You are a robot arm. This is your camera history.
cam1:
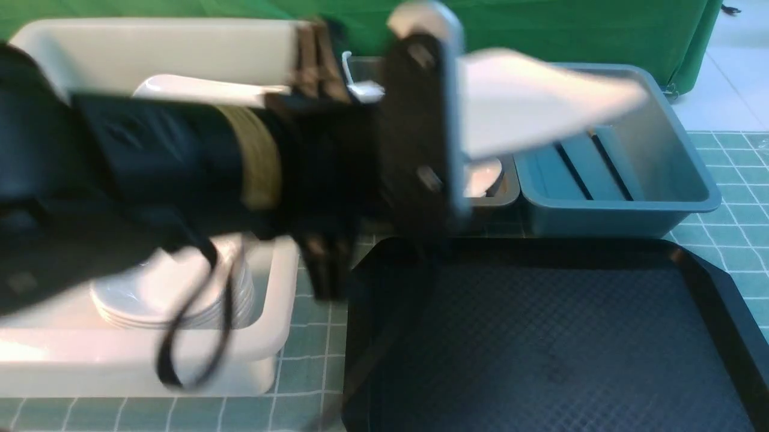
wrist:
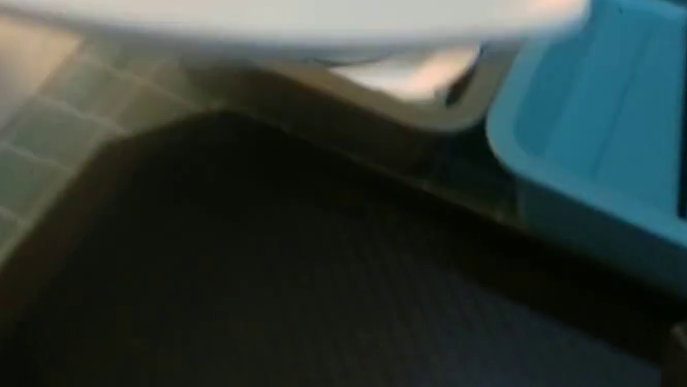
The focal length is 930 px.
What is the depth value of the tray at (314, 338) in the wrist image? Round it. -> 51 centimeters or so.
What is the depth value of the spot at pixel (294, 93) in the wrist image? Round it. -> 53 centimeters.
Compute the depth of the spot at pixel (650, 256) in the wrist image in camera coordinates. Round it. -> The spot at pixel (650, 256) in the wrist image sits about 49 centimeters away.
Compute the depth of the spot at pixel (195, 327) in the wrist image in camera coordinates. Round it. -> Maybe 51 centimeters.
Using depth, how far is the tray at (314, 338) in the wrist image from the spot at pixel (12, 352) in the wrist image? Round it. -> Close to 15 centimeters.
